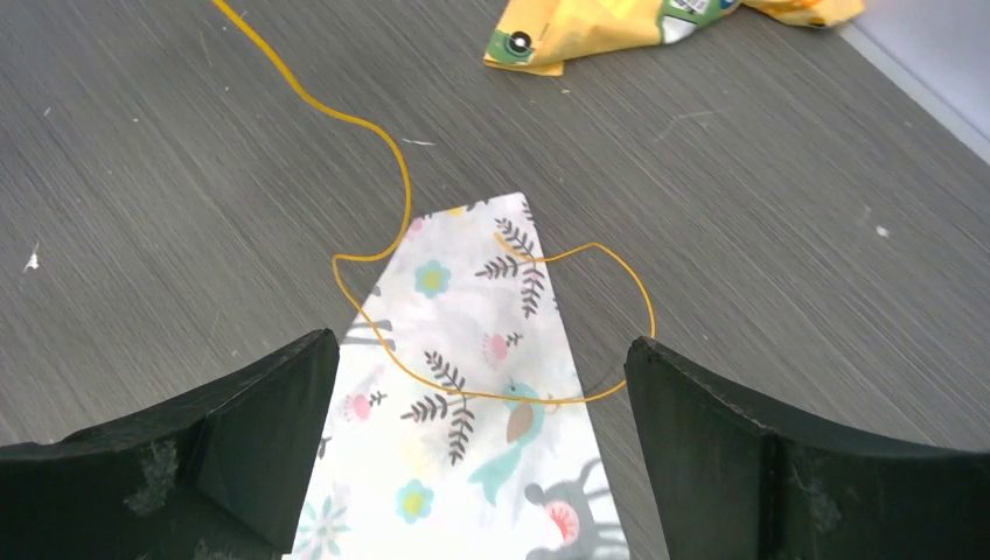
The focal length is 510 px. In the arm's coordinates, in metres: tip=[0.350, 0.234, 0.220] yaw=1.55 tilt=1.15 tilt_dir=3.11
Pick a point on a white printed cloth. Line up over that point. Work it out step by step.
White printed cloth: pixel (467, 467)
Where the gripper would land: (473, 394)
Offset right in the image ≈ -0.003 m
Offset up in the image ≈ -0.046 m
Image right, in the arm's axes = (cos(yaw), sin(yaw)) = (cos(1.55), sin(1.55)) = (0.021, 1.000)
Image up, in the arm's axes = (-sin(yaw), cos(yaw)) = (-1.000, 0.021)
Move = offset right * image right + offset up * image up = -0.003 * (0.021, 1.000) + (-0.046) * (-1.000, 0.021) = (0.046, -0.004) m
New position = tip + move = (0.350, 0.234) + (0.046, -0.004) = (0.396, 0.230) m
Length of the move = sqrt(0.046^2 + (-0.004)^2) = 0.046 m
Lined up to begin with (within 0.02 m)? 0.046 >= 0.02, so no
